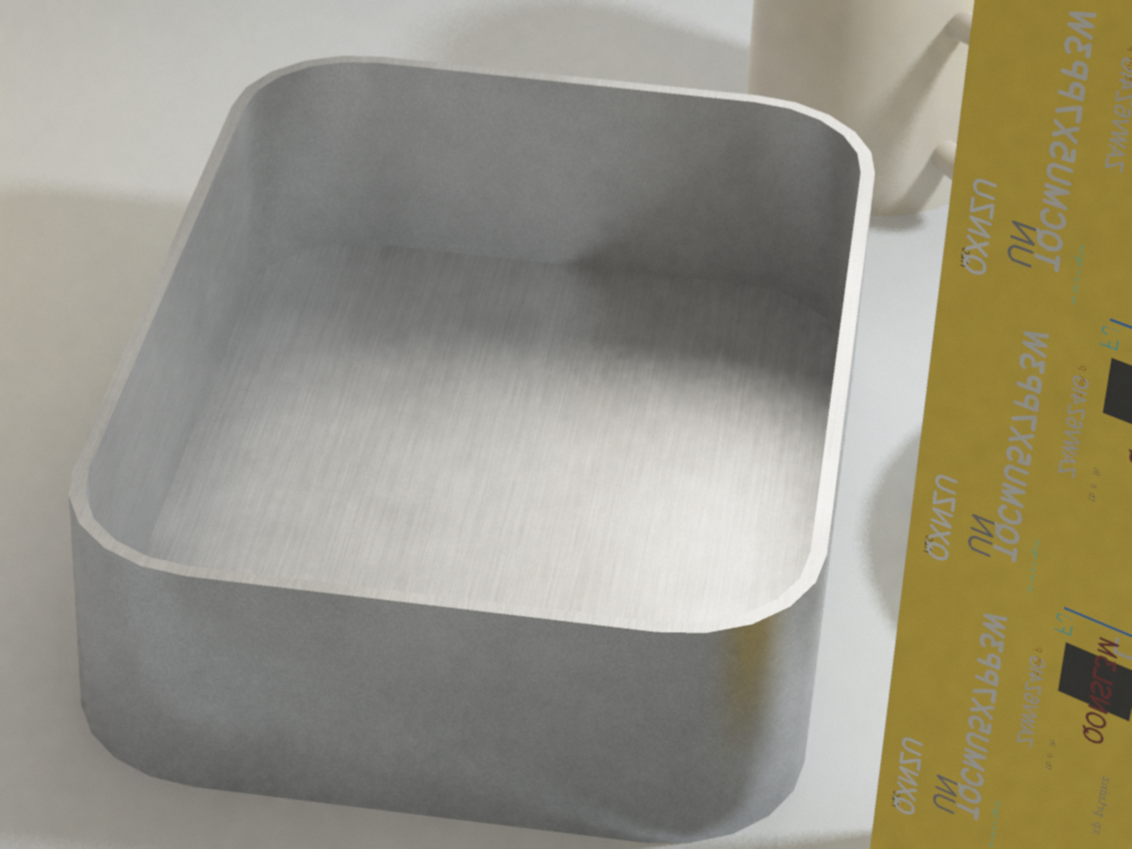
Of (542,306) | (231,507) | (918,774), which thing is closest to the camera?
(918,774)

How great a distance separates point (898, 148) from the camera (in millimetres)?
1110

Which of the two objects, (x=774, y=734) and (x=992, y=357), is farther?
(x=774, y=734)

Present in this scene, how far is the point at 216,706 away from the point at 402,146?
0.26 meters

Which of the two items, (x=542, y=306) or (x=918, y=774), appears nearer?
(x=918, y=774)

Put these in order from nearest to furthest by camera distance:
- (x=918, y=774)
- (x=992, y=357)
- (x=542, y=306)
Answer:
1. (x=992, y=357)
2. (x=918, y=774)
3. (x=542, y=306)

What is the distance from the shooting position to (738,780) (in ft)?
2.84

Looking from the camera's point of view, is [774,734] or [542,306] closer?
[774,734]

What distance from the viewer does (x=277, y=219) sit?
1.07 m

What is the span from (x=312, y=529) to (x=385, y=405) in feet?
0.21

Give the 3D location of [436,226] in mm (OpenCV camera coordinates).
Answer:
(-42, -63, 1087)

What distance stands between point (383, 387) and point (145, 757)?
18.4 cm

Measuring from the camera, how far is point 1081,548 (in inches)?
29.37

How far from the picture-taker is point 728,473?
1.00m

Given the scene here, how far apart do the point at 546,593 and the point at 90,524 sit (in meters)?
0.15

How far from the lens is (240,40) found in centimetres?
120.5

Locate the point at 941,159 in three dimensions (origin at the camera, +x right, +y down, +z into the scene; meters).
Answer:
(0.124, -0.087, 1.113)

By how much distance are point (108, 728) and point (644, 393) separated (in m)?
0.22

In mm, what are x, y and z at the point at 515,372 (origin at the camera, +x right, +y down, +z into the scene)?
(-15, -16, 1038)

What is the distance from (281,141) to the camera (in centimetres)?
105.9

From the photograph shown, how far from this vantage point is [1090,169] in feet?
2.28

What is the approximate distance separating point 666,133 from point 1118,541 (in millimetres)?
348

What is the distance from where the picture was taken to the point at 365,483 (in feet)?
3.25
